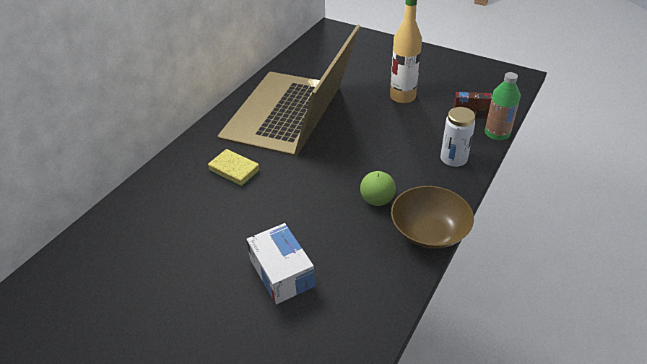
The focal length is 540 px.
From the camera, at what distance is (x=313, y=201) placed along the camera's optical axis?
1.289m

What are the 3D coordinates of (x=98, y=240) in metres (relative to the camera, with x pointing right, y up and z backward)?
(-0.504, -0.132, -1.216)

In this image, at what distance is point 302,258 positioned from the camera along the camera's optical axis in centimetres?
107.7

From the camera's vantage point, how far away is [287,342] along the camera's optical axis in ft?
3.342

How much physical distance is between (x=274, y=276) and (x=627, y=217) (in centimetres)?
168.4

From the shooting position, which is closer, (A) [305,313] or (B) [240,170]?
(A) [305,313]

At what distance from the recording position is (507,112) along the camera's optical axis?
1.375 m

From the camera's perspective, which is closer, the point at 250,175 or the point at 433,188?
the point at 433,188

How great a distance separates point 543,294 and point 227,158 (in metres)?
1.216

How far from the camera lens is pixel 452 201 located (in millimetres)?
1225

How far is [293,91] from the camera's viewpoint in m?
1.606

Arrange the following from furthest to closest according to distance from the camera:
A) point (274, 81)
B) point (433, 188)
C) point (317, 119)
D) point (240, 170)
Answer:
1. point (274, 81)
2. point (317, 119)
3. point (240, 170)
4. point (433, 188)

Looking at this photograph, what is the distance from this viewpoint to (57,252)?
119.5cm

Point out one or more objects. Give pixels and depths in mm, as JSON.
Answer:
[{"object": "bowl", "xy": [432, 217], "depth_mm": 1236}, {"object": "jar", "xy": [458, 136], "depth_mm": 1293}, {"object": "bottle", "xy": [406, 56], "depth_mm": 1468}, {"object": "box", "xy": [281, 263], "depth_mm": 1069}]

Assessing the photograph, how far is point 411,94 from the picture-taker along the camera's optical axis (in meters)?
1.558

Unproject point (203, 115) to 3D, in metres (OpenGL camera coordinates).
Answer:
(-0.341, 0.189, -1.551)

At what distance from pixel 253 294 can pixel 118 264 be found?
1.015 feet

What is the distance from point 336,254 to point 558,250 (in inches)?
47.49
